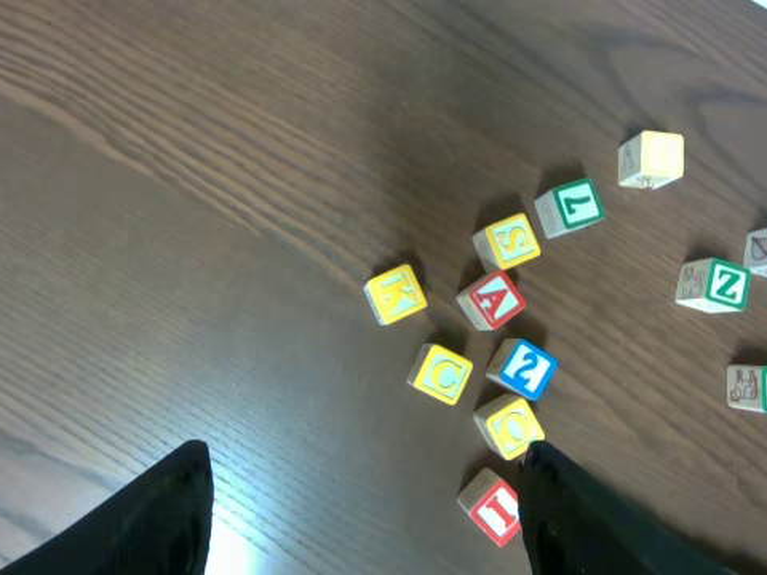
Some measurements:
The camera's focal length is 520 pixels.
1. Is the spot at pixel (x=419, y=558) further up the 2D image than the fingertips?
no
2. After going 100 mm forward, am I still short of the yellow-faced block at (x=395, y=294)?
yes
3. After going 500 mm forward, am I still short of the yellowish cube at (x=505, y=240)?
no
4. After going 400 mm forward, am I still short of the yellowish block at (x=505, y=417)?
no
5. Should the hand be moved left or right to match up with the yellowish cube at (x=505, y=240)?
right
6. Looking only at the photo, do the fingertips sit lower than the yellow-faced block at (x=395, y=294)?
yes
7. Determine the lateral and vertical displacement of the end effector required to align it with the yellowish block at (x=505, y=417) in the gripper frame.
right 91 mm, then down 145 mm
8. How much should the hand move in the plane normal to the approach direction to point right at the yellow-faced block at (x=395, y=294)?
right 22 mm, then down 76 mm
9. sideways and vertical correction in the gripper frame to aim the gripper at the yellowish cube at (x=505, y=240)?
right 94 mm, then down 49 mm
